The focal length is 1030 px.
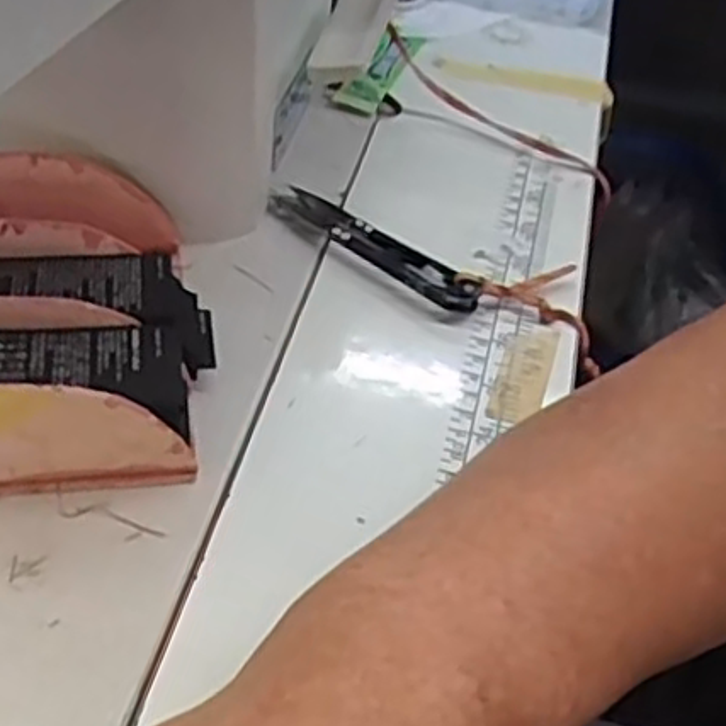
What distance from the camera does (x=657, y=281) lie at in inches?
37.44

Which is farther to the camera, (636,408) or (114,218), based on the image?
(114,218)

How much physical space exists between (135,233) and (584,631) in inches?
9.27

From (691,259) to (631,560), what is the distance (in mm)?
722

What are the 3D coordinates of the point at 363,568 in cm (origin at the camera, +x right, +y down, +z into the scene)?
(0.0, 5.3, 26.2)

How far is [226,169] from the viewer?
1.363ft

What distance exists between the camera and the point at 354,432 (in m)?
0.359

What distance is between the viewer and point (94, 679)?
283 millimetres

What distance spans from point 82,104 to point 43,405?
0.473ft

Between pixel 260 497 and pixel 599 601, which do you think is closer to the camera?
pixel 599 601

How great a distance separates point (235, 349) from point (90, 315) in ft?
0.227

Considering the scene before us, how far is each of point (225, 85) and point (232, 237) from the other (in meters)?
0.069

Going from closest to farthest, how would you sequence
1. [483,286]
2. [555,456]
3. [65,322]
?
[555,456] → [65,322] → [483,286]

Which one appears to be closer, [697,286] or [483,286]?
[483,286]

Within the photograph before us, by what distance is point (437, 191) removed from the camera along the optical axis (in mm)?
465

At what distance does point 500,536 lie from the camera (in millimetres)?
265

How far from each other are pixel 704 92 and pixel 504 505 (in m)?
0.596

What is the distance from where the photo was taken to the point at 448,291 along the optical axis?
40.0 cm

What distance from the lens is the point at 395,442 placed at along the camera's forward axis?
14.09 inches

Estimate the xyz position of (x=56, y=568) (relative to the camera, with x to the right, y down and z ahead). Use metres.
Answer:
(-0.091, 0.061, 0.305)

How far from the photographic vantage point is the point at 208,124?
1.317 ft

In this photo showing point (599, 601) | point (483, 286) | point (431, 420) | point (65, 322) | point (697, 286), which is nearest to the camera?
point (599, 601)

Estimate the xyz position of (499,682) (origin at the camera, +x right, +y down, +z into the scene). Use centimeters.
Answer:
(3.2, 7.5, 24.0)
